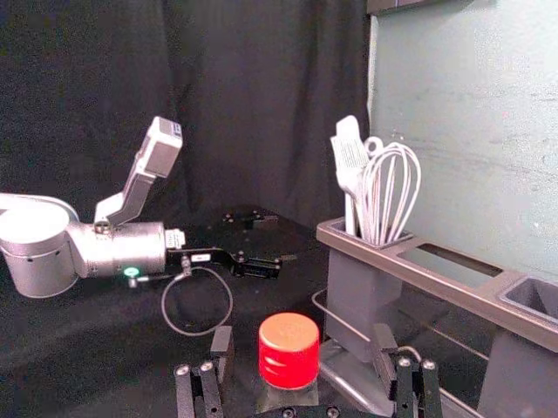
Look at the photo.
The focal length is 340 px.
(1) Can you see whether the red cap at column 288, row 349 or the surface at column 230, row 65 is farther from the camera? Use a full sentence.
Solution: Of the pair the red cap at column 288, row 349 and the surface at column 230, row 65, the one farther out is the surface at column 230, row 65.
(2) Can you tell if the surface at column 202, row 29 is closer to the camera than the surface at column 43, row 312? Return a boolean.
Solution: false
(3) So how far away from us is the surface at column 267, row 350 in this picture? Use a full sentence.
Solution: In this image, the depth of the surface at column 267, row 350 is roughly 15.6 cm.
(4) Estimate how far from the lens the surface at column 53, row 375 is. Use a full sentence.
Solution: The picture puts the surface at column 53, row 375 at a depth of 37.5 cm.
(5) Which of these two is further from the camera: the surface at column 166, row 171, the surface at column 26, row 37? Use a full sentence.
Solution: Of the surface at column 166, row 171 and the surface at column 26, row 37, the more distant from the viewpoint is the surface at column 26, row 37.
